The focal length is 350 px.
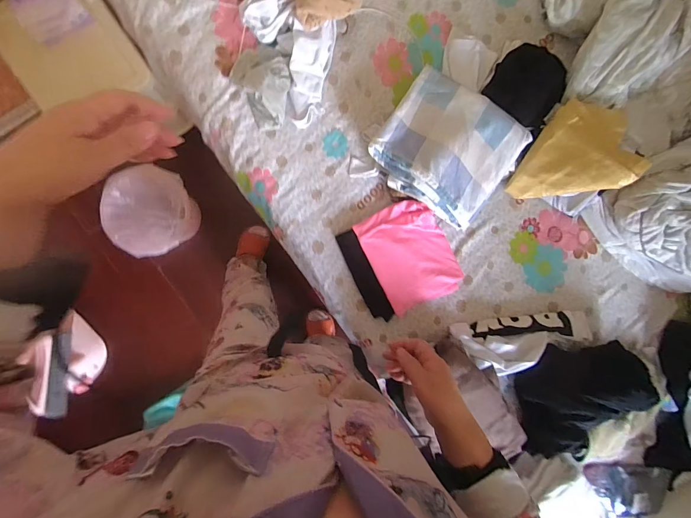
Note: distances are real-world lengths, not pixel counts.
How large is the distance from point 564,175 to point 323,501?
2.877 ft

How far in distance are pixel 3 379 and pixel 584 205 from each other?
1111 mm

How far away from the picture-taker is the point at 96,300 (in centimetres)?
124.2

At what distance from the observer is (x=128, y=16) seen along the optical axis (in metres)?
0.807

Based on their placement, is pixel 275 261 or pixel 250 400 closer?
pixel 250 400

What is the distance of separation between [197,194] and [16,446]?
1106 mm

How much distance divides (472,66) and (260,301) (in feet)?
2.590

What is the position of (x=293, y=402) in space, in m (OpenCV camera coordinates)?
(-0.052, 0.144, 0.350)

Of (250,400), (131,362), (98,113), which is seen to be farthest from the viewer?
(131,362)

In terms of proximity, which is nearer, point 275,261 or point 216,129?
point 216,129

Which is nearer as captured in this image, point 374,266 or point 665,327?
point 374,266

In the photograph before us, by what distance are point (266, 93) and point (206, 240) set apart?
0.684m

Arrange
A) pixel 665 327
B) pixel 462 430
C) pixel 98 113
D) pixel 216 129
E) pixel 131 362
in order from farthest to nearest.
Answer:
1. pixel 131 362
2. pixel 665 327
3. pixel 216 129
4. pixel 462 430
5. pixel 98 113

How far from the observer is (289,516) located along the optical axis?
0.217 m

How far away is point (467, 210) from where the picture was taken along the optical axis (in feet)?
2.742

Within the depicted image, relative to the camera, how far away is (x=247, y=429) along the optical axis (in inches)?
11.47

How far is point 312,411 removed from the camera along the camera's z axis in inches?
13.43

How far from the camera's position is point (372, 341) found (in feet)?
2.935

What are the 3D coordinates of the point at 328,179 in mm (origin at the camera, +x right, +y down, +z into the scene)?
(-43, -195, 856)

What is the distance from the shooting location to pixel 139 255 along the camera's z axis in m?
1.082

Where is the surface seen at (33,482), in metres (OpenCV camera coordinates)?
(-0.200, 0.144, 0.224)

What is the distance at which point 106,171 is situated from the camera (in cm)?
27.4

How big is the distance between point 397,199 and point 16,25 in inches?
38.25
